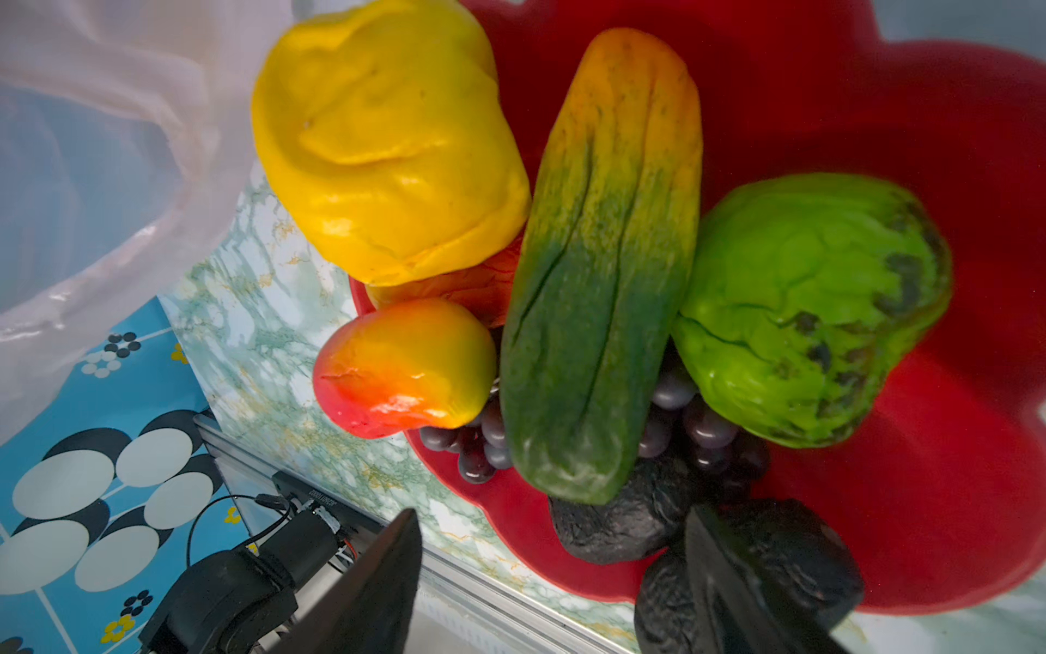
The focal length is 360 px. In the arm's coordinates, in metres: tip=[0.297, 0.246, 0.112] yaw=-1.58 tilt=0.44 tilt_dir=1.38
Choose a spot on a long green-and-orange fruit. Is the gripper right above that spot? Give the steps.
Long green-and-orange fruit: pixel (612, 228)
Where the gripper would land: (635, 352)
Offset right in the picture ~ 0.004 m
Offset up in the picture ~ 0.068 m
Picture right, in the arm's axes = (cos(yaw), sin(yaw)) = (cos(-1.58), sin(-1.58)) = (-0.009, -1.000)
Picture up, in the arm's axes = (-sin(yaw), cos(yaw)) = (1.000, -0.009)
Move = offset right * picture right + offset up * picture up = 0.004 * (-0.009, -1.000) + 0.068 * (1.000, -0.009) = (0.068, -0.005) m
Goal = tip + move = (0.297, 0.246) + (0.068, -0.005) = (0.365, 0.241) m
Distance to move = sqrt(0.068**2 + (-0.005)**2) = 0.068 m
Lined up (within 0.02 m)? 0.068 >= 0.02, so no
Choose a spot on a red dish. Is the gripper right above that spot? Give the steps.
Red dish: pixel (928, 491)
Where the gripper would land: (635, 352)
Offset right in the picture ~ 0.100 m
Offset up in the picture ~ -0.008 m
Picture right, in the arm's axes = (cos(yaw), sin(yaw)) = (cos(-1.58), sin(-1.58)) = (-0.009, -1.000)
Picture up, in the arm's axes = (-sin(yaw), cos(yaw)) = (1.000, -0.009)
Move = offset right * picture right + offset up * picture up = 0.100 * (-0.009, -1.000) + (-0.008) * (1.000, -0.009) = (-0.009, -0.100) m
Goal = tip + move = (0.297, 0.246) + (-0.009, -0.100) = (0.288, 0.146) m
Distance to move = sqrt((-0.009)**2 + (-0.100)**2) = 0.100 m
Lined up (within 0.02 m)? 0.100 >= 0.02, so no
